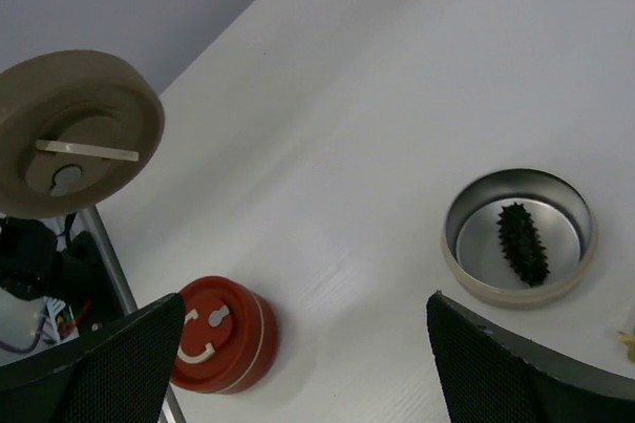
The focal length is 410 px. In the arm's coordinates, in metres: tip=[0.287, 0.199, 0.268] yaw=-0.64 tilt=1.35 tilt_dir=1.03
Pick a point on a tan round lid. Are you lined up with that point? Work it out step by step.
Tan round lid: at (71, 120)
Going straight down, the gripper lands at: (424, 386)
Error right in the picture ≈ -0.132 m
Error up in the picture ≈ 0.116 m
Picture right, in the arm's axes = (cos(yaw), sin(yaw)) = (cos(-0.64), sin(-0.64)) = (0.802, -0.597)
Picture up, in the arm's axes = (-sin(yaw), cos(yaw)) = (0.597, 0.802)
Move = error right × picture right + error up × picture up = -0.132 × (0.802, -0.597) + 0.116 × (0.597, 0.802) = (-0.037, 0.172) m
Target = tip + move = (0.287, 0.199) + (-0.037, 0.172) = (0.250, 0.371) m
Length of the move = √((-0.037)² + 0.172²) = 0.176 m
Lined up (within 0.02 m)? 0.176 ≥ 0.02, so no
